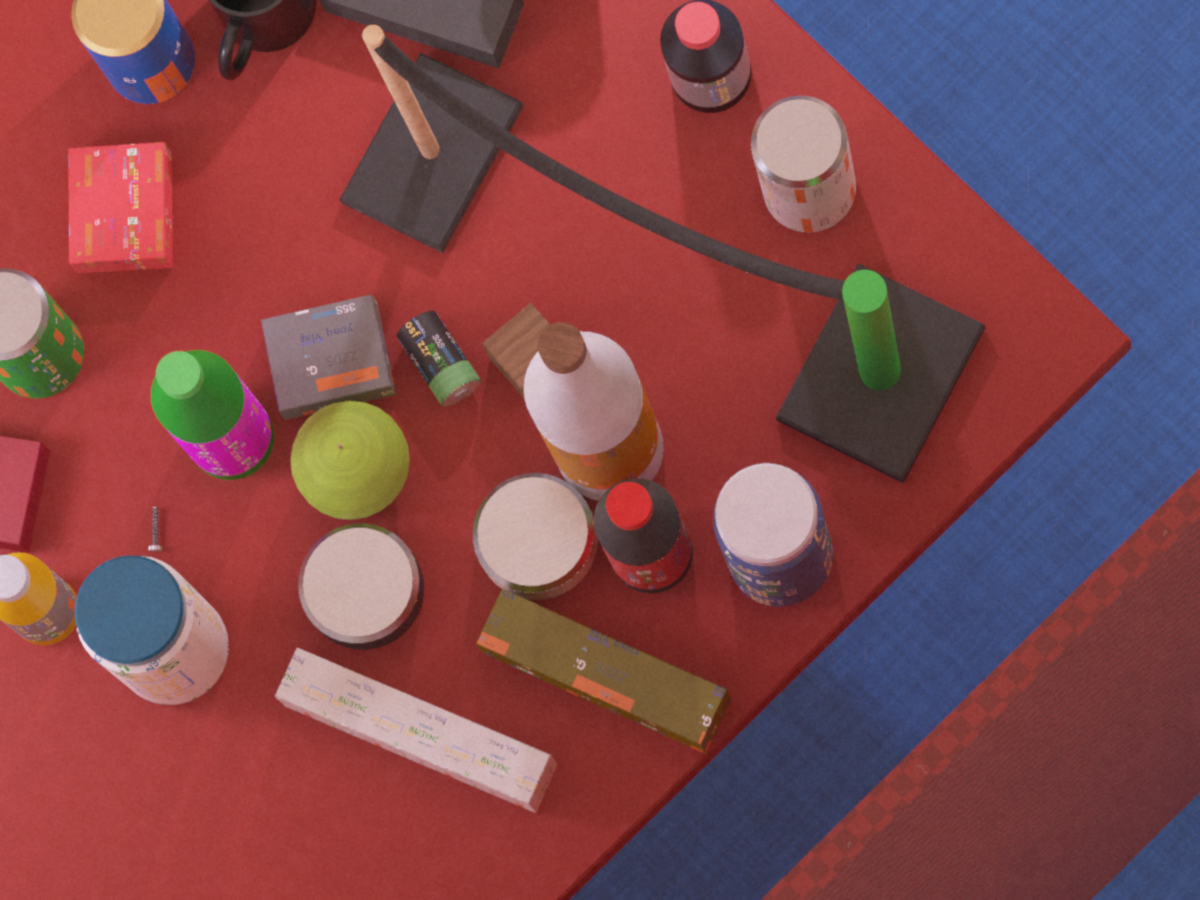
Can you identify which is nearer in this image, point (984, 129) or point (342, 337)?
point (342, 337)

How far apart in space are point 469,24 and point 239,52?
16.9cm

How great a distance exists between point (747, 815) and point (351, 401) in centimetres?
82.6

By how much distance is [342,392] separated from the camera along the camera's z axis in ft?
10.526

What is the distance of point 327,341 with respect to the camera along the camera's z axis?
3218mm

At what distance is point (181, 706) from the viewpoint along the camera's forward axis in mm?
3198

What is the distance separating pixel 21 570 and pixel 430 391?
0.327 meters

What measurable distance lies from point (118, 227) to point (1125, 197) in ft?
3.506

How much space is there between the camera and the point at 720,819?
152.52 inches

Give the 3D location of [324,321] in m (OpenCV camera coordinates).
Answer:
(-0.195, -0.091, 3.221)

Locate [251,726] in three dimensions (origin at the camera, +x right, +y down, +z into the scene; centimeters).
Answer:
(-24.4, 19.4, 318.9)

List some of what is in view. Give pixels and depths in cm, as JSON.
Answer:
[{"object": "can", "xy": [804, 163], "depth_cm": 311.0}]

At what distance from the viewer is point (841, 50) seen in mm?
4014

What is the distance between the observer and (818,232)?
10.580 ft

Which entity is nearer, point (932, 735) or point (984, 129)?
point (932, 735)

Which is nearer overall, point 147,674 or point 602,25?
point 147,674

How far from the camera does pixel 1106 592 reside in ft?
8.584

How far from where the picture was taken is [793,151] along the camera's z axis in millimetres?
3113
